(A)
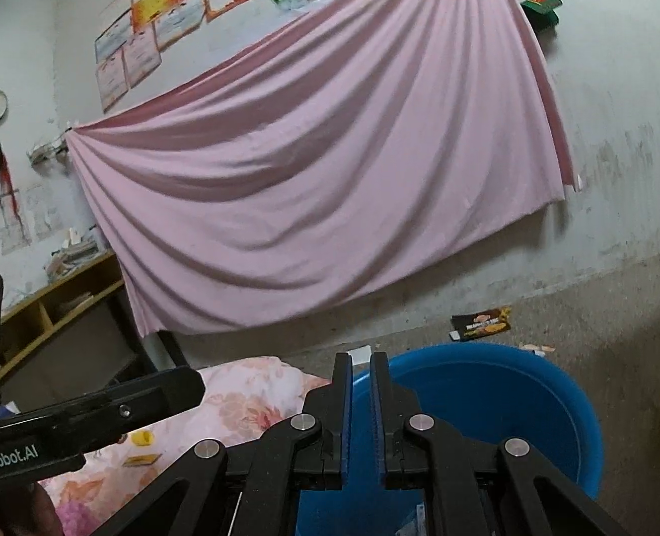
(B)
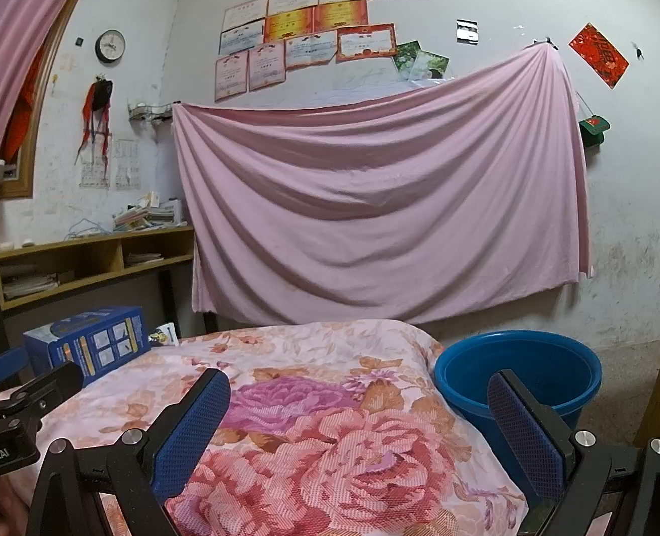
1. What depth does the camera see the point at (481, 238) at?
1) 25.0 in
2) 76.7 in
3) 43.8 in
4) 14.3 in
3
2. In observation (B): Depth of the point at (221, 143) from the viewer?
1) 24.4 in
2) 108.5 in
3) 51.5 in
3
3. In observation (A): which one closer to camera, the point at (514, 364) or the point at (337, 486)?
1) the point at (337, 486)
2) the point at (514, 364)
1
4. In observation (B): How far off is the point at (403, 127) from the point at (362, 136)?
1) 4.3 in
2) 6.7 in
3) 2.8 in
2
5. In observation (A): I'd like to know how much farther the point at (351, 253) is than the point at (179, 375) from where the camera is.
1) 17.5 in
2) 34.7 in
2
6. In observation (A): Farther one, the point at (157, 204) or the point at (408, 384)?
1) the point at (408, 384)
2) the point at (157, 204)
2
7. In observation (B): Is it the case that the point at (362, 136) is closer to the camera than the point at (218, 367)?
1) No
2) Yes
1
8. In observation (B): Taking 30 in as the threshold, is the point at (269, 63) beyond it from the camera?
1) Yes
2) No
1
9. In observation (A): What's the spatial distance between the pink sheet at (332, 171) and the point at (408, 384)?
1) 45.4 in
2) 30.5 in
2
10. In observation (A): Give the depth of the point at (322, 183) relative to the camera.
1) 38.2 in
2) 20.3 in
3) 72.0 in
1
